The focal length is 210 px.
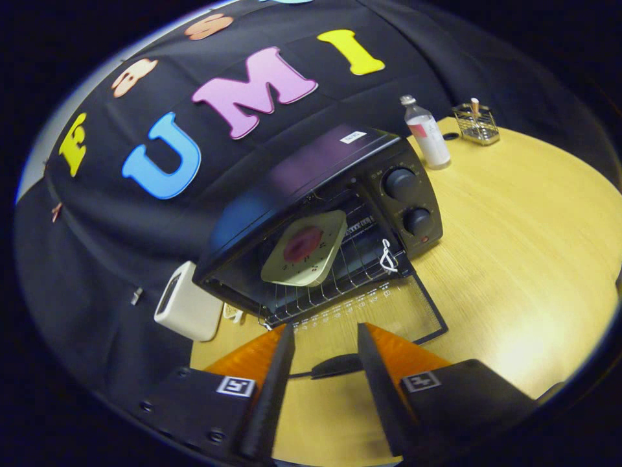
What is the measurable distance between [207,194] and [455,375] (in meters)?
0.85

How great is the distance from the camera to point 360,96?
1.986 feet

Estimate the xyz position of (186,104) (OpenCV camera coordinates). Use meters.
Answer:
(-0.452, -0.536, 0.522)

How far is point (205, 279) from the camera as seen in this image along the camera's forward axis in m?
0.25

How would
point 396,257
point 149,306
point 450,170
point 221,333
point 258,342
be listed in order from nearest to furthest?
point 258,342 → point 396,257 → point 450,170 → point 221,333 → point 149,306

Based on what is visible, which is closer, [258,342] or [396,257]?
[258,342]

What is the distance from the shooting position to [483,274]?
18.9cm

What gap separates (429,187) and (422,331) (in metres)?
0.19

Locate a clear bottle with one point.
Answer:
[427,132]

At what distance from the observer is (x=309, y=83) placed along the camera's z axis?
56.3 cm

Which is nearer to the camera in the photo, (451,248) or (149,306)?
(451,248)

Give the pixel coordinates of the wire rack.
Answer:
(346, 272)

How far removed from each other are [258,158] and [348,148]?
0.56 m

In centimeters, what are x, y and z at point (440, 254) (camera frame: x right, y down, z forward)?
(17.9, 3.2, 25.5)

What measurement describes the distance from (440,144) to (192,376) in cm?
51.0

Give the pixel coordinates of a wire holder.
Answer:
(476, 122)

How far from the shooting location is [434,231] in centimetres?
25.1

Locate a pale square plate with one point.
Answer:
(304, 249)

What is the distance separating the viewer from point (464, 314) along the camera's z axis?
6.79 inches

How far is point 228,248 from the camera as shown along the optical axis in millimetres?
232

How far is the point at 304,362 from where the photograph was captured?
250 mm
